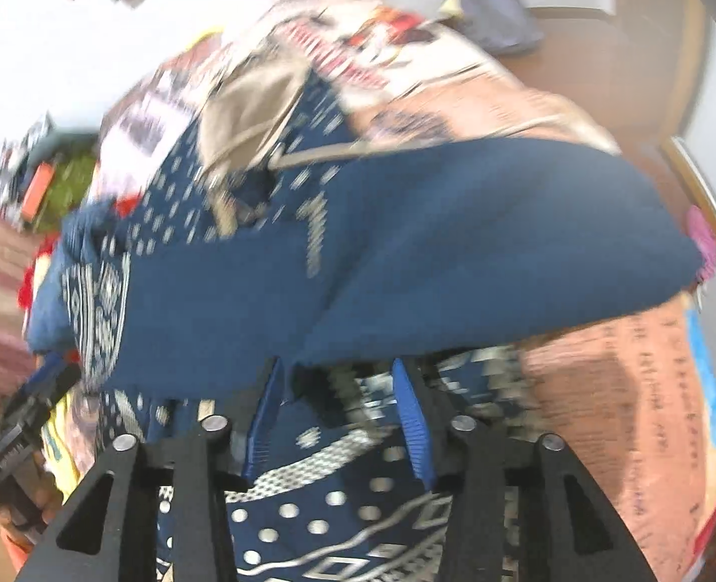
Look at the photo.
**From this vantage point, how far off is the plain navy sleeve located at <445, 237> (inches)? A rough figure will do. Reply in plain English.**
The depth at the plain navy sleeve located at <445, 237> is 7 in.

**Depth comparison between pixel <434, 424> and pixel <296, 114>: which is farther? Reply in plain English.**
Depth comparison of pixel <434, 424> and pixel <296, 114>: the farther is pixel <296, 114>.

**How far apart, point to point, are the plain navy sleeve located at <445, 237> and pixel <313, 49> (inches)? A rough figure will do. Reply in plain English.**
In the real scene, the plain navy sleeve located at <445, 237> and pixel <313, 49> are separated by 17 in, point to point.

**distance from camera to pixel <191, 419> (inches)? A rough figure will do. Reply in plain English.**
The distance from the camera to pixel <191, 419> is 7 in.

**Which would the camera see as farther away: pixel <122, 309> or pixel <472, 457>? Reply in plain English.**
Of the two, pixel <122, 309> and pixel <472, 457>, the farther is pixel <122, 309>.

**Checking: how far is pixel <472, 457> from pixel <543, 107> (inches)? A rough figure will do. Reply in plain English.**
Pixel <472, 457> and pixel <543, 107> sit about 10 in from each other.

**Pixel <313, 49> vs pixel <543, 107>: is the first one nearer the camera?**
No.

